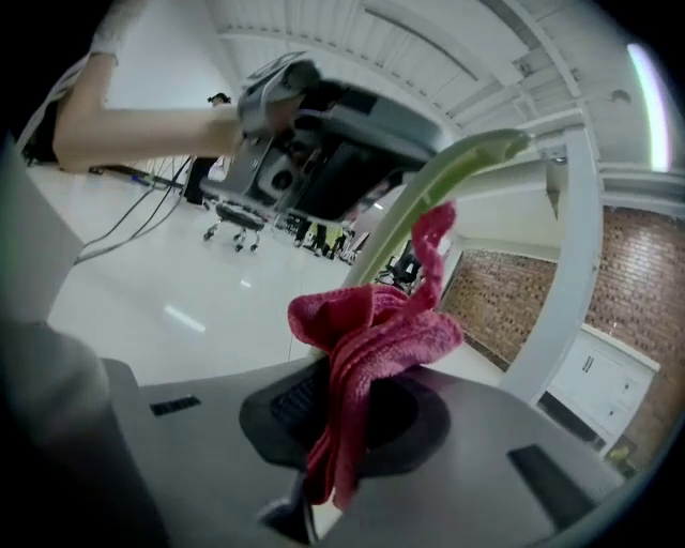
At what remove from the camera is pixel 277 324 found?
0.487 metres

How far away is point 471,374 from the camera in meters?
0.802

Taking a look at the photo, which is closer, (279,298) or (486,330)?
(279,298)

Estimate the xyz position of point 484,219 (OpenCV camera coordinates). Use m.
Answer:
(0.538, -0.212, 0.505)

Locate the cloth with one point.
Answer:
(375, 334)

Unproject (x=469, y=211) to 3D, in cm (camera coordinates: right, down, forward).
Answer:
(44.3, -22.7, 48.4)

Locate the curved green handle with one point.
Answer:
(451,177)

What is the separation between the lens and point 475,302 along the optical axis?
199.9cm

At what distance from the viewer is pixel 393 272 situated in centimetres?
271.0

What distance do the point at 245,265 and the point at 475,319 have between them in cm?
269.5

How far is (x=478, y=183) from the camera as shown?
0.351 metres

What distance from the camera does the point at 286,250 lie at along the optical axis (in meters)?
1.741

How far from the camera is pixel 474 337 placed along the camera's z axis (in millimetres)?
1785

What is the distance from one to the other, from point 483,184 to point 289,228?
4.942 metres

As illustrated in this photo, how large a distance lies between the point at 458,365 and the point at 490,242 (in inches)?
31.42

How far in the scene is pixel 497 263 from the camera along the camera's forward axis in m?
1.885

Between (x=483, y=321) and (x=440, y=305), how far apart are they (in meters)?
0.727
